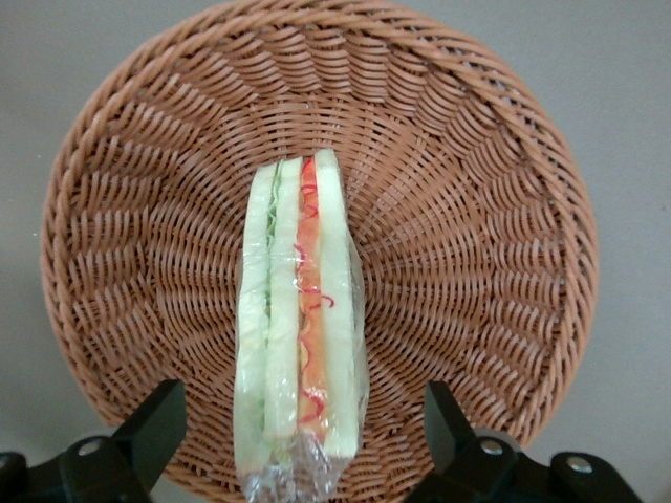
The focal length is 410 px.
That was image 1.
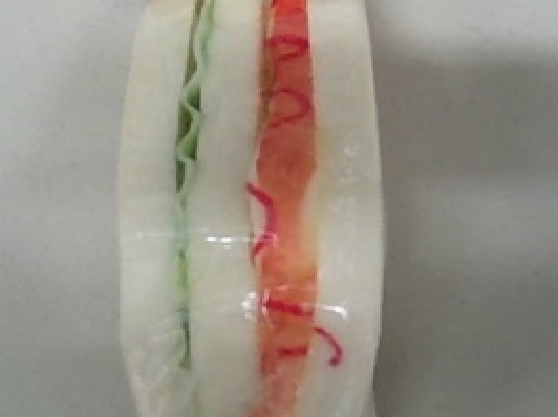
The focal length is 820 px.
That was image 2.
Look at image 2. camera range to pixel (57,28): 20cm
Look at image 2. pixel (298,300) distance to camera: 13cm
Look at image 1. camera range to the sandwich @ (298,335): 17cm
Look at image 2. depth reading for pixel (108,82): 20cm
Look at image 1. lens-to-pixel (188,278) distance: 26cm
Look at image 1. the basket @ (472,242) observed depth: 24cm
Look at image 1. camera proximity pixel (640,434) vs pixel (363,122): Pixel (363,122)
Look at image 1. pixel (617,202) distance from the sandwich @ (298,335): 21cm
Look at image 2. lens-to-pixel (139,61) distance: 15cm
